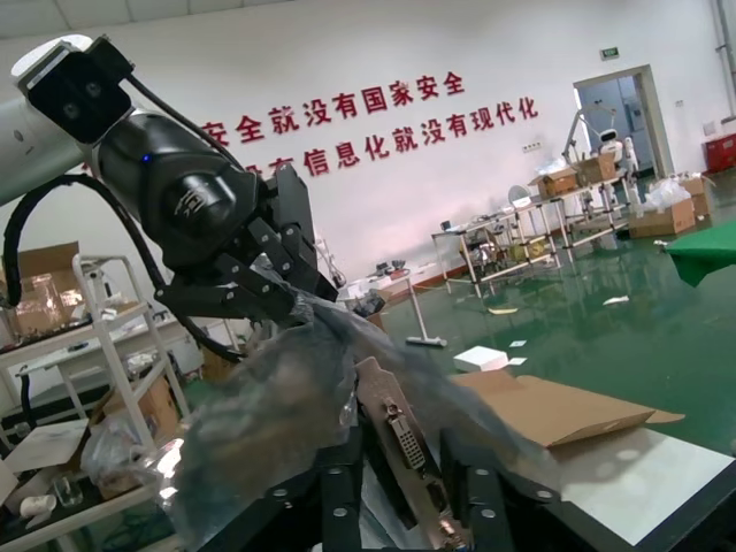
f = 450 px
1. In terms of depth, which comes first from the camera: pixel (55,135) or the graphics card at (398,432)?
the graphics card at (398,432)
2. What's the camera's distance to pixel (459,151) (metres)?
5.25 meters
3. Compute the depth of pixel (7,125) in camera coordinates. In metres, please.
0.33 meters
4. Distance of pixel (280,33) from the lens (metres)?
4.52 meters
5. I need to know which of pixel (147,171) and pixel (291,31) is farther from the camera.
pixel (291,31)
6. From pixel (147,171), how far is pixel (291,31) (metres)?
4.97 meters
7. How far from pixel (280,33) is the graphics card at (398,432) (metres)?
5.11 meters
